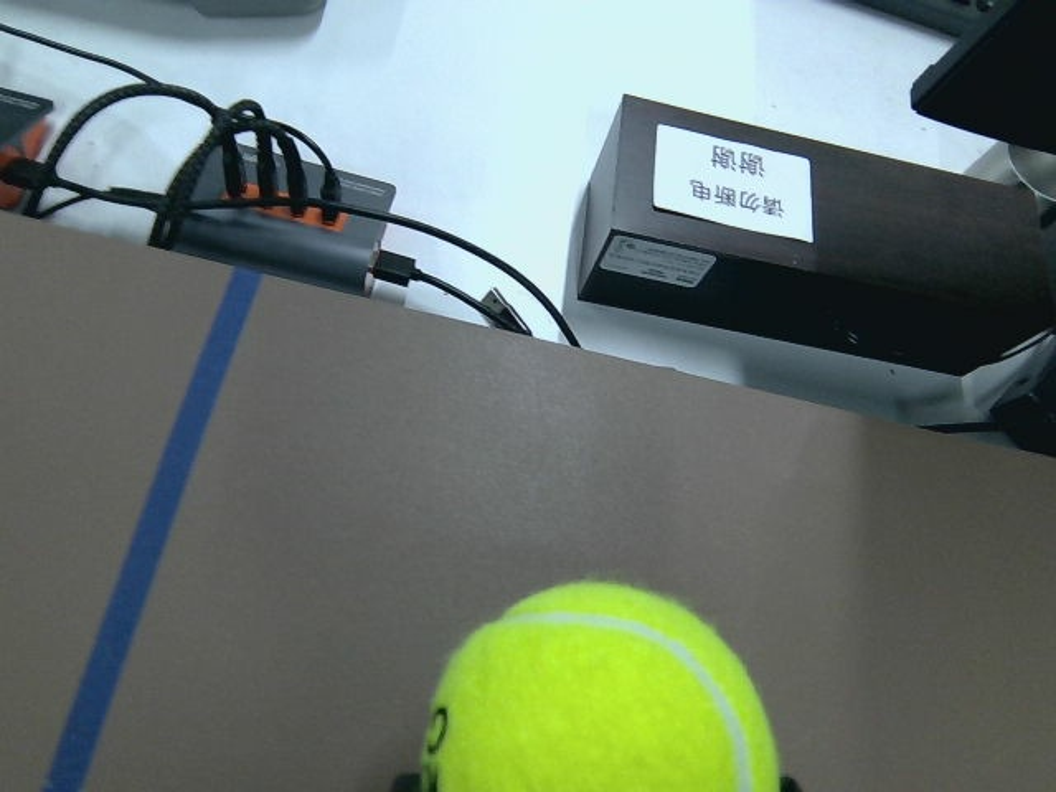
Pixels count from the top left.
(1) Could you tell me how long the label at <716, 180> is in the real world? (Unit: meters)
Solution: 0.081
